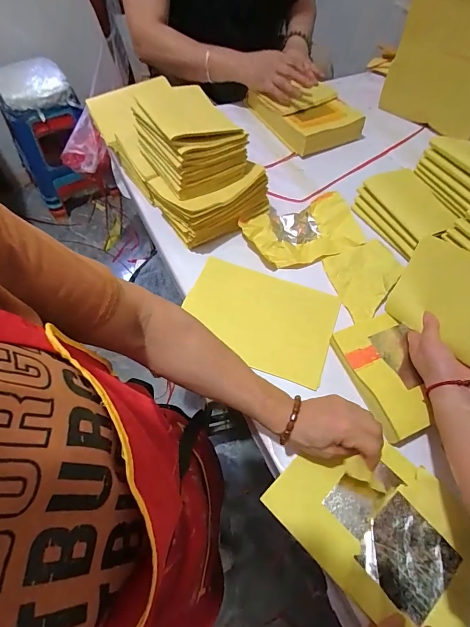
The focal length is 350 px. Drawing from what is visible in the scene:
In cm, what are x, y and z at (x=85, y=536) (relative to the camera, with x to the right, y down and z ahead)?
(-7.2, 10.9, 17.7)

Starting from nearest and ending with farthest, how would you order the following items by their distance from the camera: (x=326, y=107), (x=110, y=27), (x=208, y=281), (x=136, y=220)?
(x=208, y=281) < (x=326, y=107) < (x=110, y=27) < (x=136, y=220)

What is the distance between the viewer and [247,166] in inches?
23.03

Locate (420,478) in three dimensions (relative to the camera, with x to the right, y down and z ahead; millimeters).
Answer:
(222, 195, 399)

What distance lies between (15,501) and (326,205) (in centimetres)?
62.8

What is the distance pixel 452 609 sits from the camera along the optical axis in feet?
1.124

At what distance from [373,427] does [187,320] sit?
22.7 cm

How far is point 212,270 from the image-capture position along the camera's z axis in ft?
1.916

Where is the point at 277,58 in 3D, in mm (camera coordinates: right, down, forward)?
(93, -534, 746)

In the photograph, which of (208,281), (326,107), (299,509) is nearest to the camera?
(299,509)

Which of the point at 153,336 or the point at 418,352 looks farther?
the point at 418,352

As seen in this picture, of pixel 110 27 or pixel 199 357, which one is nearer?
pixel 199 357

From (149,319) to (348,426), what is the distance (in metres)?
0.232

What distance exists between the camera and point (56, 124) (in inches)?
60.90

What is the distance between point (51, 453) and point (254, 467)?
3.984 ft

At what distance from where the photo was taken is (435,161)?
63.0 centimetres

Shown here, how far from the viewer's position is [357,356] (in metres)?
0.464

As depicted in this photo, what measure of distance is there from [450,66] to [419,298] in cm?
57.6

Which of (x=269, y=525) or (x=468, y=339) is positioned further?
(x=269, y=525)

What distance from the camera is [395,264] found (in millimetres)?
575

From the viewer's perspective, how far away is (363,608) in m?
0.341

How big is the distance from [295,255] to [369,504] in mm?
380

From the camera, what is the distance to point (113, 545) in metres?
0.191
